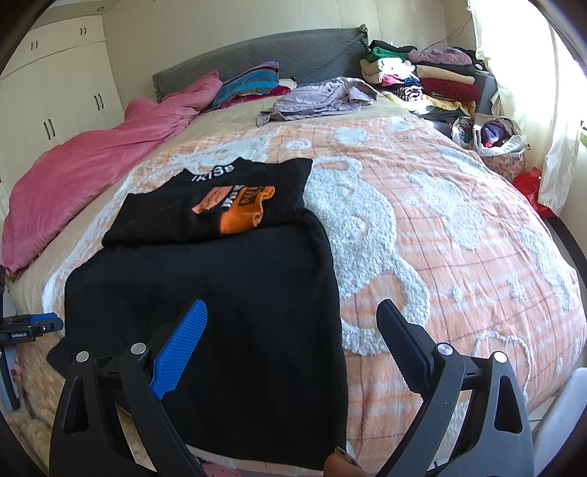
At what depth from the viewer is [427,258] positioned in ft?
0.657

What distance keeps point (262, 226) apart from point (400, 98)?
1539 millimetres

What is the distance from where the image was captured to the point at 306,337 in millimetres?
163

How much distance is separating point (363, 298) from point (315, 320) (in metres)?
0.049

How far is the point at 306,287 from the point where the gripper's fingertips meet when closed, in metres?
0.062

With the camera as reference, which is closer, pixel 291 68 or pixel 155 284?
pixel 155 284

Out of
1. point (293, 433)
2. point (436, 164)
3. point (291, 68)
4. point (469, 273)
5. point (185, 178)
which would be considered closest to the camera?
point (293, 433)

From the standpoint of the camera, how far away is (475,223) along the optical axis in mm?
225

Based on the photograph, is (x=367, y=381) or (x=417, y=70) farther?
(x=417, y=70)

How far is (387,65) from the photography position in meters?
1.146

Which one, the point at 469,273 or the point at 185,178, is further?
the point at 185,178

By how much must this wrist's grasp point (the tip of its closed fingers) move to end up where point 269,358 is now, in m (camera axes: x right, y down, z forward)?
(-0.019, 0.054, 0.027)

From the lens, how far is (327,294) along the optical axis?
0.594 ft

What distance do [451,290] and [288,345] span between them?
0.510 feet

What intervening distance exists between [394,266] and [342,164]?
24.1 cm

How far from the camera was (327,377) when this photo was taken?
0.459 ft

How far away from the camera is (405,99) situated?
3.845 ft

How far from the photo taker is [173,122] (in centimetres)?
108.3

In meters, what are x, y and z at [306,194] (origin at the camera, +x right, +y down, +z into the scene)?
(0.022, -0.069, 0.330)

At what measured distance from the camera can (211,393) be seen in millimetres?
144

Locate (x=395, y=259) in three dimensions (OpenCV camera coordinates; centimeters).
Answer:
(10.3, 1.9, 20.6)

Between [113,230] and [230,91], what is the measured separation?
166.8 cm

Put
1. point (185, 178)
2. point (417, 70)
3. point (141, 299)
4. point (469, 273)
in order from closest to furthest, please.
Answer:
1. point (469, 273)
2. point (141, 299)
3. point (185, 178)
4. point (417, 70)

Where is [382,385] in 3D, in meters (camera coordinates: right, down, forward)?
(0.067, 0.106, 0.131)

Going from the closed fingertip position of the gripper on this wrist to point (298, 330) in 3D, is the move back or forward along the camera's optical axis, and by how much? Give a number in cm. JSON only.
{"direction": "forward", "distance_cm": 3.8}

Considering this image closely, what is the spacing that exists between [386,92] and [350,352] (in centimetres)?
171.2

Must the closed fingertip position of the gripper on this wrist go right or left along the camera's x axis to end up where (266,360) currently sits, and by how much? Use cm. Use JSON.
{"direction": "left", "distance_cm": 2.0}
